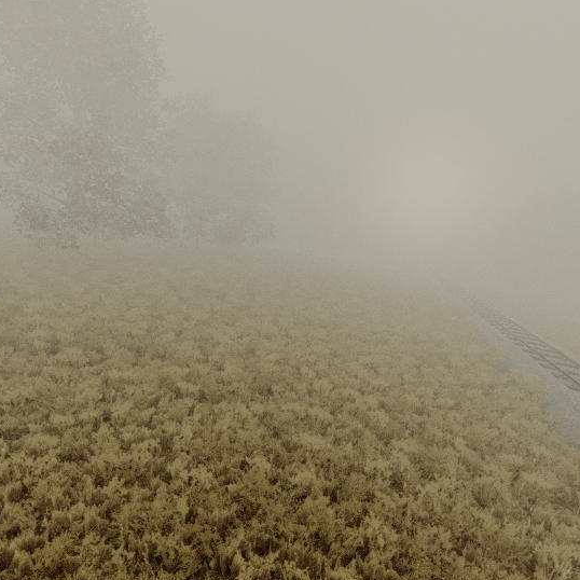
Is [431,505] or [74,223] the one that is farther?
[74,223]

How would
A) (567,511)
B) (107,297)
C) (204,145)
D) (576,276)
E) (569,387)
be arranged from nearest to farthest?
(567,511) → (569,387) → (107,297) → (204,145) → (576,276)

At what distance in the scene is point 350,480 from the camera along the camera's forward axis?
255 inches

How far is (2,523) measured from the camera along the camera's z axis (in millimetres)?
4987

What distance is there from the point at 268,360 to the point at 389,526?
6.70 metres

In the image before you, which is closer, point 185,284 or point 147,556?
point 147,556

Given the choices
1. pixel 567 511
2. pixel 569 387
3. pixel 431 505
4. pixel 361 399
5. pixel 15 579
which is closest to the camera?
pixel 15 579

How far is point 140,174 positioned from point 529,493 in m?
28.5

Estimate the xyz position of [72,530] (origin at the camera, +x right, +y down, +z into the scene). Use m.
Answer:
(-3.26, 3.62, 5.05)

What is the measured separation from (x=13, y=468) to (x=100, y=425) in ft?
5.40

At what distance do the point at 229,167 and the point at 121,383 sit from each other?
34.0 meters

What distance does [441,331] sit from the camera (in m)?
20.8

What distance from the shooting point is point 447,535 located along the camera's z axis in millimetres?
5525

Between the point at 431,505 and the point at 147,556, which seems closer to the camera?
the point at 147,556

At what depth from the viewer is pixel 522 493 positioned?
7335 millimetres

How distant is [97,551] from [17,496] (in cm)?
207

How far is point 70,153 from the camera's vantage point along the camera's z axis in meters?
20.6

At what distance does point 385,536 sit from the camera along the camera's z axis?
217 inches
